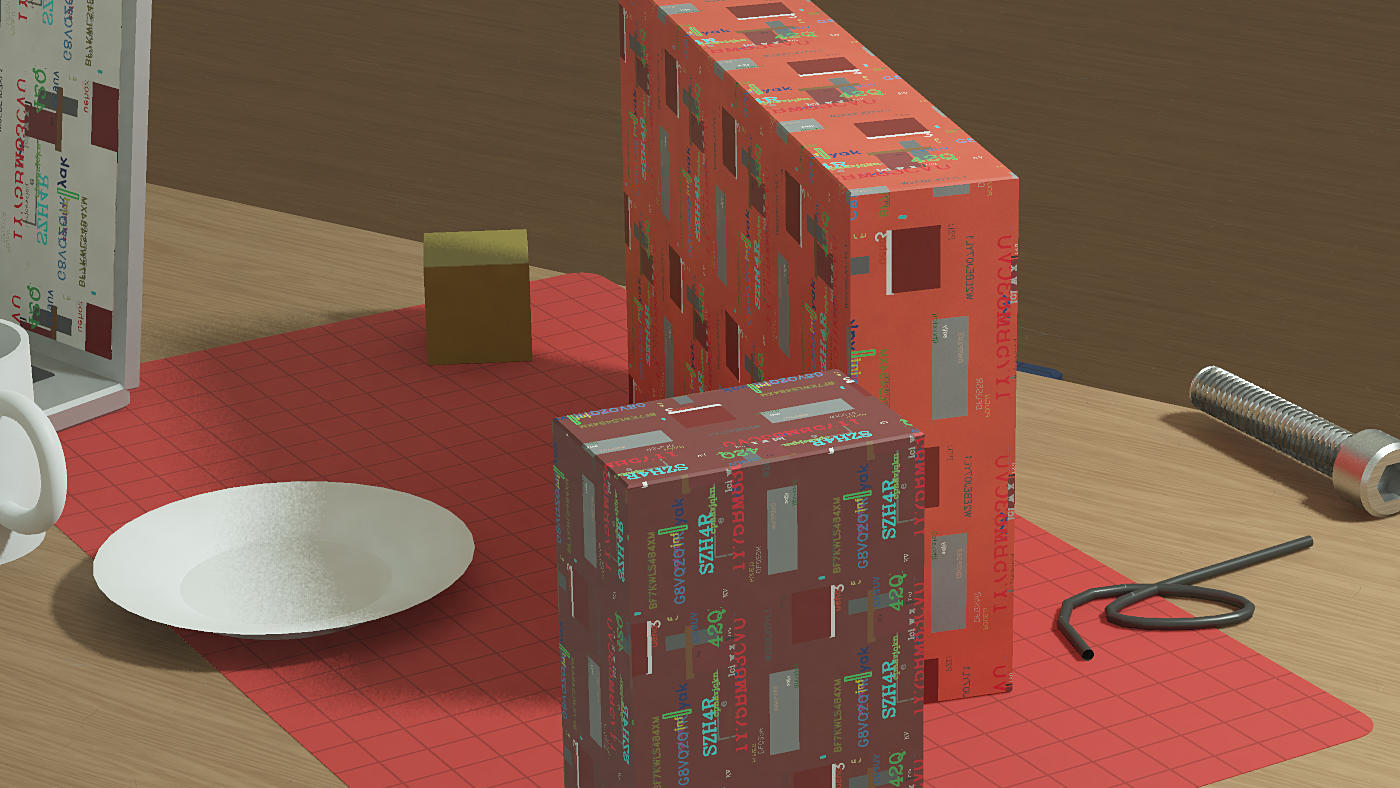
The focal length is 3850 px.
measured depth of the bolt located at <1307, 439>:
1.53 metres.
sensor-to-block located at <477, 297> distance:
1.67 metres.
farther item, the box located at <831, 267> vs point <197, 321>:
Point <197, 321>.
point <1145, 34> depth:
4.62 metres.
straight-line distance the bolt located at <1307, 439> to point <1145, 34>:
3.14 metres.
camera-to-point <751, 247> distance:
1.41 metres.
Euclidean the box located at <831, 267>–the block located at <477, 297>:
0.39 metres.
